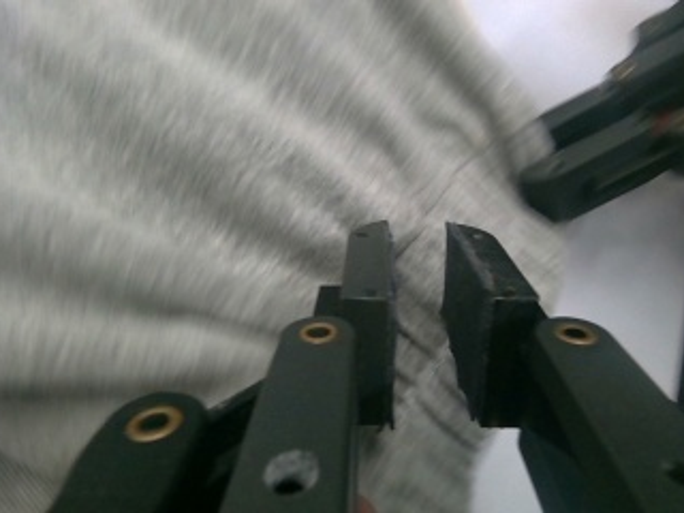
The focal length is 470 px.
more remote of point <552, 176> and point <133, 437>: Point <552, 176>
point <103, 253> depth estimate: 96 mm
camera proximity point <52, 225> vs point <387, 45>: Point <52, 225>
